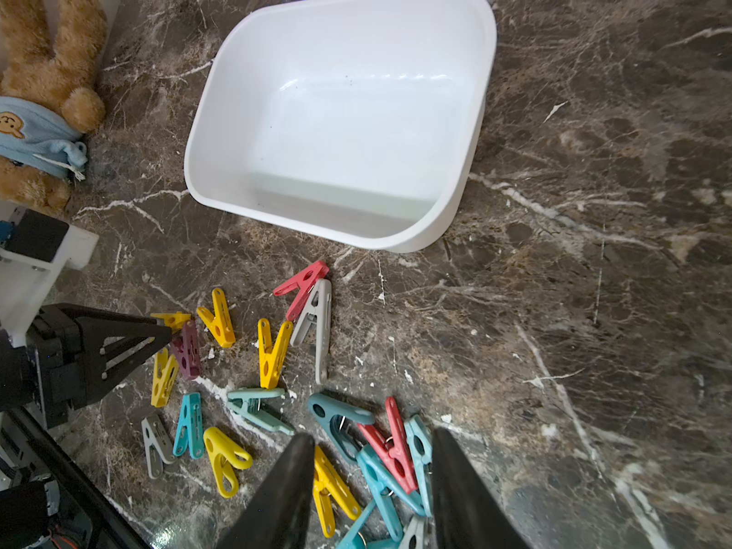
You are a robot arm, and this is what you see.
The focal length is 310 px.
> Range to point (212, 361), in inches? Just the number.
12.3
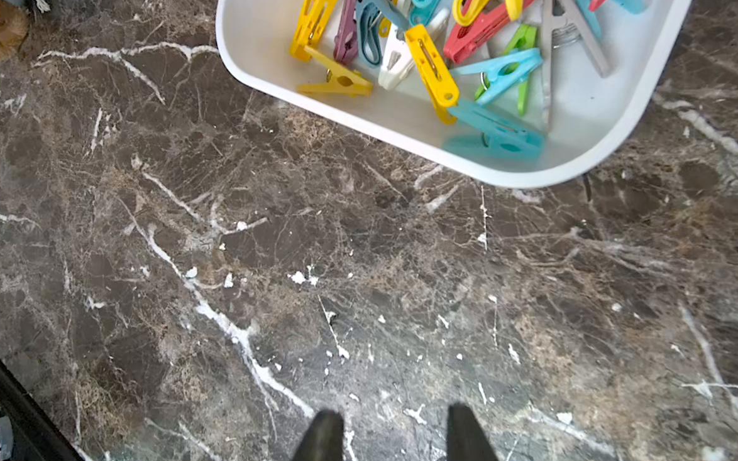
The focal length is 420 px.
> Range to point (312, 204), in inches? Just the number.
11.6
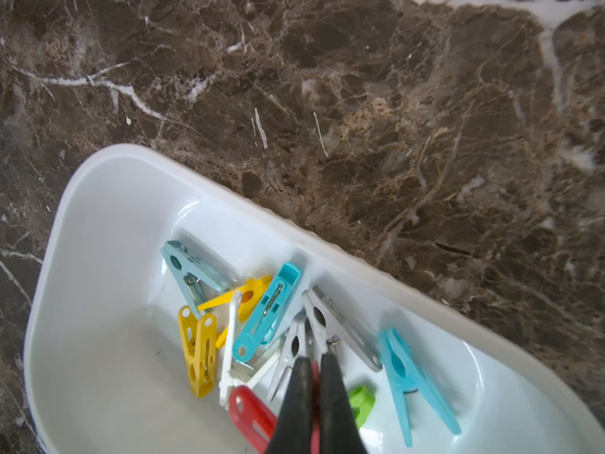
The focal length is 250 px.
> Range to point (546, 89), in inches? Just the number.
4.5
